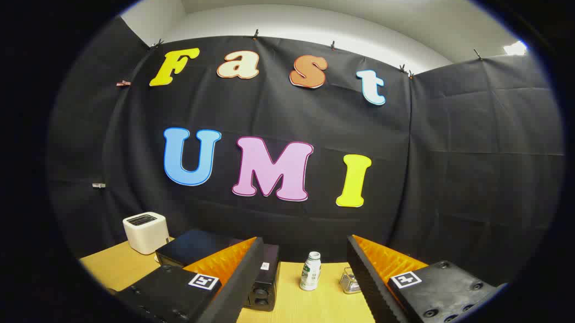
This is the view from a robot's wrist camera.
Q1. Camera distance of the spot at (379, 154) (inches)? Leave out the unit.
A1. 34.4

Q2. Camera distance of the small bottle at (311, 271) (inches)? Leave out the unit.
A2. 18.3

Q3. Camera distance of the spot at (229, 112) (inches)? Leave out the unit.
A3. 31.9

